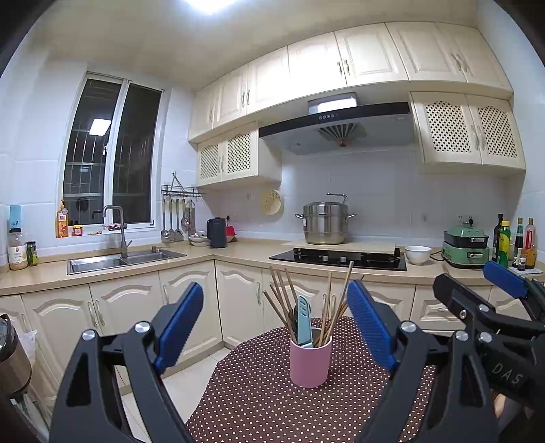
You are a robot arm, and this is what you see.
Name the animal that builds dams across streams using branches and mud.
The beaver
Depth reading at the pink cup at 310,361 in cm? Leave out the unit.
32.3
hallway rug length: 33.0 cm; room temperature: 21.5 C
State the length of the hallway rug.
33.0 cm
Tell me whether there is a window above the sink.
Yes, there is.
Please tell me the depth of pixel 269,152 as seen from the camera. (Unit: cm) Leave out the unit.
156.2
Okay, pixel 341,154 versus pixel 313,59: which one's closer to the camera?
pixel 313,59
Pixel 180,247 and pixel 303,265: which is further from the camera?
pixel 180,247
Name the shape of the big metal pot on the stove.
Cylindrical
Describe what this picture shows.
A kitchen with cream cabinets, a sink under a window, a stove with a steel pot, and a pink container of utensils on a dotted surface between black and blue gripper fingers.
